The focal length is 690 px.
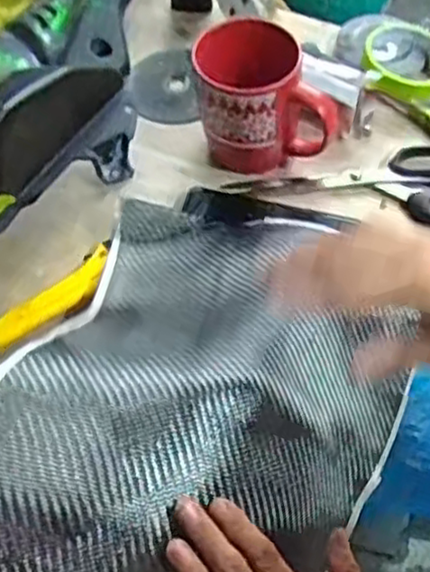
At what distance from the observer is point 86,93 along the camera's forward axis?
63.3cm

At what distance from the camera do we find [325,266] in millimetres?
401

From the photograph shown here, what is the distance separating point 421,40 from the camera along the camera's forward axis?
72.6cm

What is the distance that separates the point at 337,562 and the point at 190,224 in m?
0.32

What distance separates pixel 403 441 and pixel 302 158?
1.011 feet

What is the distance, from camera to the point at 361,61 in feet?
2.37

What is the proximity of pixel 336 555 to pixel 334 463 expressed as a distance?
93mm

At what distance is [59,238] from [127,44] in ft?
0.86

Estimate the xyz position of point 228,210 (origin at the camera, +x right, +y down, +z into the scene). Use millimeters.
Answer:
(14, -64, 635)

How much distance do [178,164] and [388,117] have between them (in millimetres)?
209

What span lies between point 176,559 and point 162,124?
1.514 feet

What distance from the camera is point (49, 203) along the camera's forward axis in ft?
2.14

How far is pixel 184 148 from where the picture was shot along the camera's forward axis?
0.70m

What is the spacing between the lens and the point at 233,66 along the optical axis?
597mm

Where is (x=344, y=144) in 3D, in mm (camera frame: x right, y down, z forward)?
(124, -130, 675)

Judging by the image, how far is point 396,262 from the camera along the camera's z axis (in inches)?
15.43

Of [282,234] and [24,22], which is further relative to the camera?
[24,22]

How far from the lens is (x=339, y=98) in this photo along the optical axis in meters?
0.66

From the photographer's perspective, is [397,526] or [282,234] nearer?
[282,234]

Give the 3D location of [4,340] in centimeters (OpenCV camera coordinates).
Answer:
(-17.2, 4.7, 58.7)
